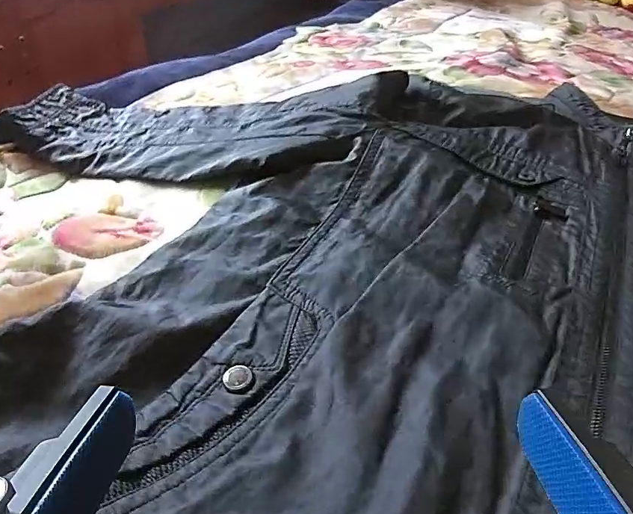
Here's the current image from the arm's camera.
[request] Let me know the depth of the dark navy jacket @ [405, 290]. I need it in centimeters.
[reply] 26 cm
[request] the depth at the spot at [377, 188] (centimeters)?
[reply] 34 cm
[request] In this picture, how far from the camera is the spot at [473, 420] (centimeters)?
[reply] 20 cm
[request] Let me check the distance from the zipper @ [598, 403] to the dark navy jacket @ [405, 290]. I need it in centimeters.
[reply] 13 cm
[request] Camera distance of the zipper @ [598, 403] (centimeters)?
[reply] 20 cm
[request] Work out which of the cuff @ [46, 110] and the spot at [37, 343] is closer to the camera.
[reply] The spot at [37, 343]
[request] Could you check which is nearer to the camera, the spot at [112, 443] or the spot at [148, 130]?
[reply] The spot at [112, 443]
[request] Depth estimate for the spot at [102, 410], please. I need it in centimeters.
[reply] 9 cm
